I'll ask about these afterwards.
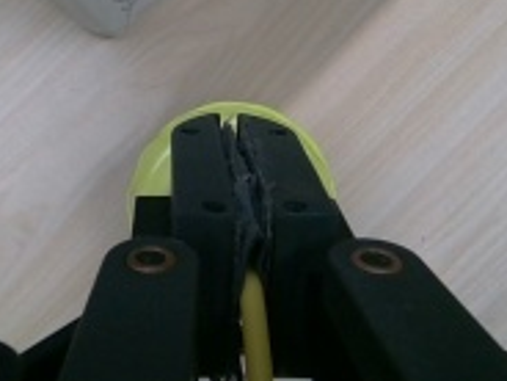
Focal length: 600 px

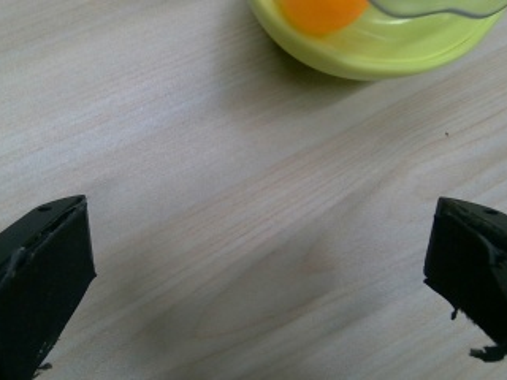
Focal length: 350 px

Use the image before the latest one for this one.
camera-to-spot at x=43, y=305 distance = 322 mm
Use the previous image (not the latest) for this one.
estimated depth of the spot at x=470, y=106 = 327 mm
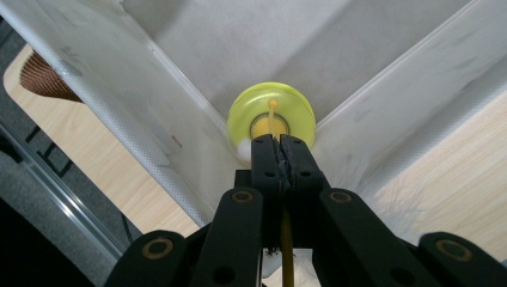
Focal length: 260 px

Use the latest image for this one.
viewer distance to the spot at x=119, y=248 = 1098 mm
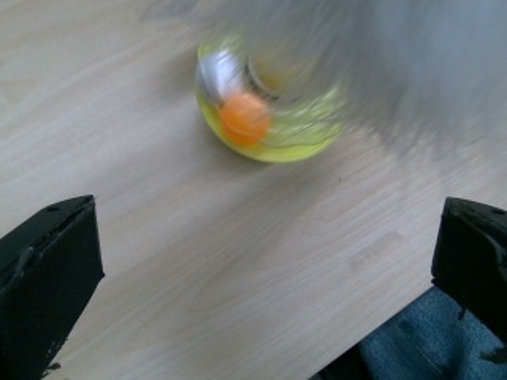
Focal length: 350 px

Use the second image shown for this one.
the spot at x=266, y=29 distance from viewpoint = 112 mm
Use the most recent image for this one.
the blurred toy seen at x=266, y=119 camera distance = 179 mm
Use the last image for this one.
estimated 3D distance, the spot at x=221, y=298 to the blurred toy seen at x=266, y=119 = 106 mm
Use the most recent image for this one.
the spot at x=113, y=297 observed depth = 191 mm
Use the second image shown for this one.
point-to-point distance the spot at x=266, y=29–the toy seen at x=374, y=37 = 33 mm
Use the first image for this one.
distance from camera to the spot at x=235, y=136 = 140 mm
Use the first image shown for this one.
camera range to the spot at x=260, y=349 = 82 mm
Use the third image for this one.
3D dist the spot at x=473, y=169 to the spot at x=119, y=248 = 1222 mm
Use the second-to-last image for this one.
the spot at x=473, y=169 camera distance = 303 mm
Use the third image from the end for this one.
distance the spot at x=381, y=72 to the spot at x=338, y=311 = 81 mm
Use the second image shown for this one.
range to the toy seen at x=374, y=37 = 108 mm
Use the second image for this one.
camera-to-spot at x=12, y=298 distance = 58 mm
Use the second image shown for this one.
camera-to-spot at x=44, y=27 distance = 126 mm
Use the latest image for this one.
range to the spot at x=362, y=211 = 224 mm
